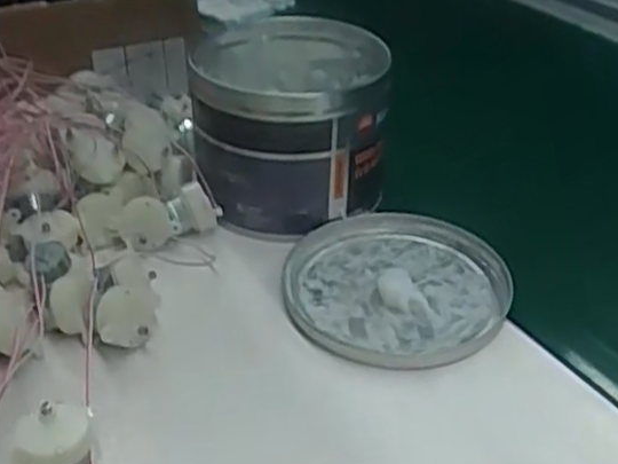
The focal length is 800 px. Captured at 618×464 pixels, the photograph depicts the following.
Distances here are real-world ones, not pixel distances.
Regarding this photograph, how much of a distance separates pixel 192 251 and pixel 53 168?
102 mm

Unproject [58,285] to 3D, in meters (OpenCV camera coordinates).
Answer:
(-0.137, 0.030, 0.435)

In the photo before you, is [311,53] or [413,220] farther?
[311,53]

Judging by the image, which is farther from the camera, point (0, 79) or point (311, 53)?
point (311, 53)

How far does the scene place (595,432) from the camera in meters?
0.380

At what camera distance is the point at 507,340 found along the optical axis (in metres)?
0.430

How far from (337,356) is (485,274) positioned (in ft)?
0.373

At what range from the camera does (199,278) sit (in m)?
0.467

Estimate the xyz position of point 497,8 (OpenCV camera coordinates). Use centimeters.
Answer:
(14.2, -16.8, 61.1)

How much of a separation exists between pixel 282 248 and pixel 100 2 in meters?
0.214

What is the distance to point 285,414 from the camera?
0.393m

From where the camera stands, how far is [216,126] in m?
0.486

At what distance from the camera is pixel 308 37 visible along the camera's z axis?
55.9 centimetres

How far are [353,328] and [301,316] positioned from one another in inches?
1.18

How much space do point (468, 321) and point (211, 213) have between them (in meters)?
0.175

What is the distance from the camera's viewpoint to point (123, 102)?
1.752 feet

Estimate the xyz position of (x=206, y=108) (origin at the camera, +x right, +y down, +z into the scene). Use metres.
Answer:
(-0.062, -0.075, 0.488)

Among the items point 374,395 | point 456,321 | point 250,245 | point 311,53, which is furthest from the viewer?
point 311,53

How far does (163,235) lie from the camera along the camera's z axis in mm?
489

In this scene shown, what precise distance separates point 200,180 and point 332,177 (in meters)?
0.085

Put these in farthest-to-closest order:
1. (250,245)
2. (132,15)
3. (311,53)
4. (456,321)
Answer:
(132,15)
(311,53)
(250,245)
(456,321)

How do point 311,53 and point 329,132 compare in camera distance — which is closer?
point 329,132

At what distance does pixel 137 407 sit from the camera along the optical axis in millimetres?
401
